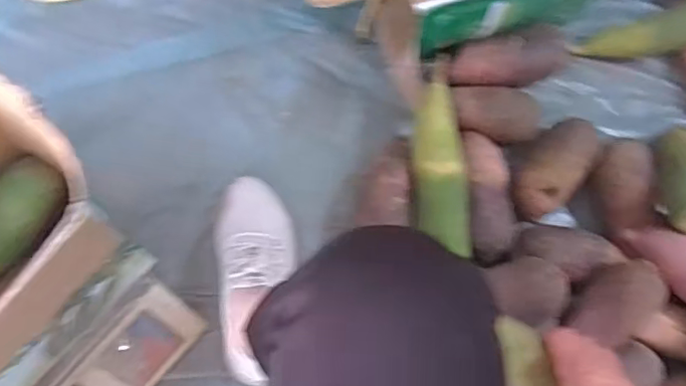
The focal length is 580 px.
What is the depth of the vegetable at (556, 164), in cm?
72.2
